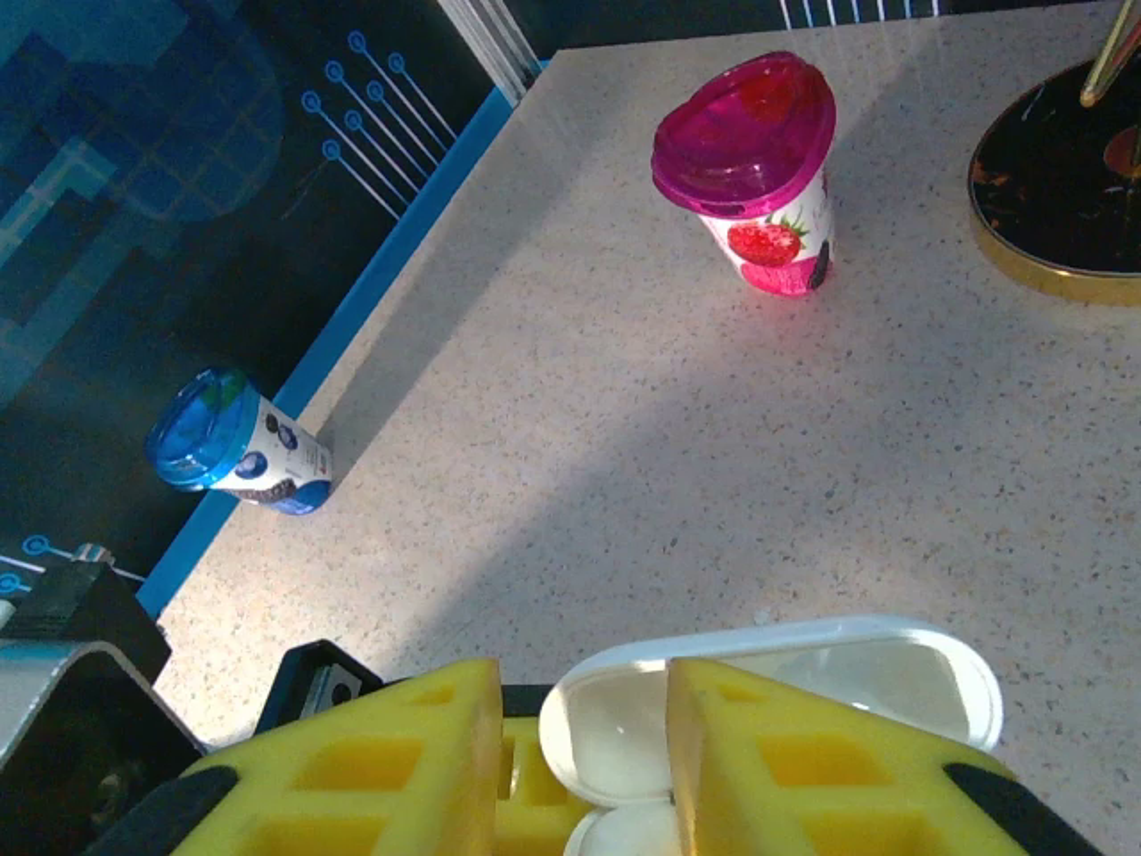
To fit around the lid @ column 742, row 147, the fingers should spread 3.6 in.
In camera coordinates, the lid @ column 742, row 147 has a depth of 13.5 in.
